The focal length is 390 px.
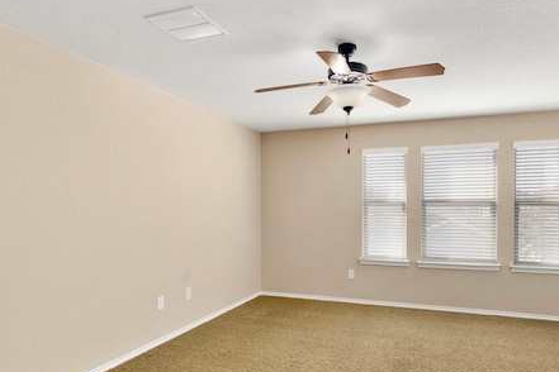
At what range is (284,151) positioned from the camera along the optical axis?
19.0ft

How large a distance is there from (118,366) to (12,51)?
2.47m

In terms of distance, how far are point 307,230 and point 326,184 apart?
729mm

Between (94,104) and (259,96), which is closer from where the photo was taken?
(94,104)

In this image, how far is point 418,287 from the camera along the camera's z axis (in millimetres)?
4914

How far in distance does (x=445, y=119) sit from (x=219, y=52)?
10.5 ft

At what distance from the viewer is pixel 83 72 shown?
10.6 feet

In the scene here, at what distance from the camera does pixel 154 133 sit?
154 inches

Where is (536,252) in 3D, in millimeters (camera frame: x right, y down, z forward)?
(3084, 795, 4390)

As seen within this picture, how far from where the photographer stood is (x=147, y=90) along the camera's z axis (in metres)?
3.83

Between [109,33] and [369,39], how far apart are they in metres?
1.70

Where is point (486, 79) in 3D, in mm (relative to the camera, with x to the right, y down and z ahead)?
(1814, -933, 3351)

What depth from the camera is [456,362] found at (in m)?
3.16

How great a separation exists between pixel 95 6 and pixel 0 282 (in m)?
1.79

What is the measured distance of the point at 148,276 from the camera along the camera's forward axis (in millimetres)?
3798

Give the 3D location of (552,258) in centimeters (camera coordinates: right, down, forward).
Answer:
(323, 86, 432)

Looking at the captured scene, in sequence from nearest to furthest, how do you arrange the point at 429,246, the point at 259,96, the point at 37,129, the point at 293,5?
the point at 293,5, the point at 37,129, the point at 259,96, the point at 429,246

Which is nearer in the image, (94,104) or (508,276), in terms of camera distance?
(94,104)

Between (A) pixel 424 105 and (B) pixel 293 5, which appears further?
(A) pixel 424 105

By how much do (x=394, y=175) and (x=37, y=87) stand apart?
3973 mm

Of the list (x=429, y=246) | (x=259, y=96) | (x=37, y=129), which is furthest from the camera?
(x=429, y=246)

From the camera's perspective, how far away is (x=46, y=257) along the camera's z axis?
2.88 meters

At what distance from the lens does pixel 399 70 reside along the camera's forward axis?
2386 mm
